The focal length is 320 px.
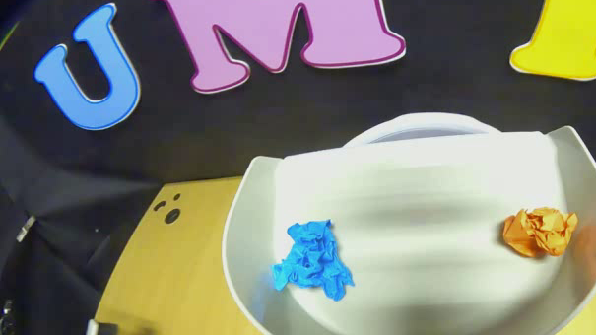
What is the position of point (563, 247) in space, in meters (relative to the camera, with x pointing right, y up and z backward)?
(0.124, -0.040, -0.105)

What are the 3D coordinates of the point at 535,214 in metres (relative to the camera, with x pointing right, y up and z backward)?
(0.113, -0.022, -0.118)

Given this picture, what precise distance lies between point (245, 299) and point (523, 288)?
0.442ft

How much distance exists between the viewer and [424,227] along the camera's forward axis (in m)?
0.153

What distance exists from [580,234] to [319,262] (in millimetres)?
139

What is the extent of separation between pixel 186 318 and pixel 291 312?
209 mm

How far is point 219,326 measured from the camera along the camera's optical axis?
270 mm

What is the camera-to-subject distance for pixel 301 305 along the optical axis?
6.08 inches

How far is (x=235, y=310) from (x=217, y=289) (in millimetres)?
39

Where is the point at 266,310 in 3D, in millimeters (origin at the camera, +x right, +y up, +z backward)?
(-20, -75, -139)

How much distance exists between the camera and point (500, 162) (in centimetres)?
15.0

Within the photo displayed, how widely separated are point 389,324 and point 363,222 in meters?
0.066

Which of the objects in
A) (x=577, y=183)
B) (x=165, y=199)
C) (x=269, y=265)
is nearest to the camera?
(x=577, y=183)

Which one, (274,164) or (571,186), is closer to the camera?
(571,186)

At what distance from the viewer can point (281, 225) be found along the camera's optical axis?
192 millimetres

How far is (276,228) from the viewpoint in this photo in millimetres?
191

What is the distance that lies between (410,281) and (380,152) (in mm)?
88

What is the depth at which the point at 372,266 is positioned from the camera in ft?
0.501

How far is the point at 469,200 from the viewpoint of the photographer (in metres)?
0.148

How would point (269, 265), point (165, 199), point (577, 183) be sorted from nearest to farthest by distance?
1. point (577, 183)
2. point (269, 265)
3. point (165, 199)

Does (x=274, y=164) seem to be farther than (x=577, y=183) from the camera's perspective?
Yes

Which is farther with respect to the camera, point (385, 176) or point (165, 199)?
point (165, 199)

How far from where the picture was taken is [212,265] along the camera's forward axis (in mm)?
339
